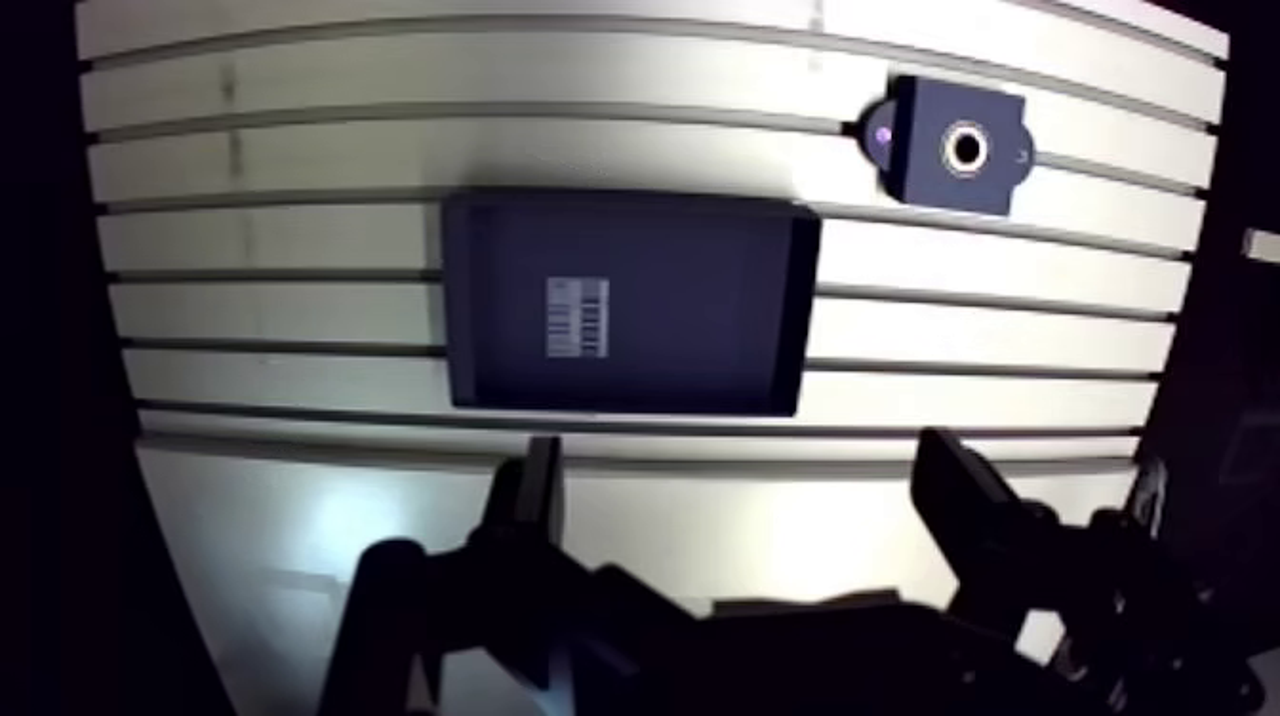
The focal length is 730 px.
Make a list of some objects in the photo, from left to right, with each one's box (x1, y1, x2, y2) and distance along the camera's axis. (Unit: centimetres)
- dark blue bearing block: [442, 189, 819, 415], 43.0 cm
- dark blue bearing block: [861, 76, 1034, 215], 37.1 cm

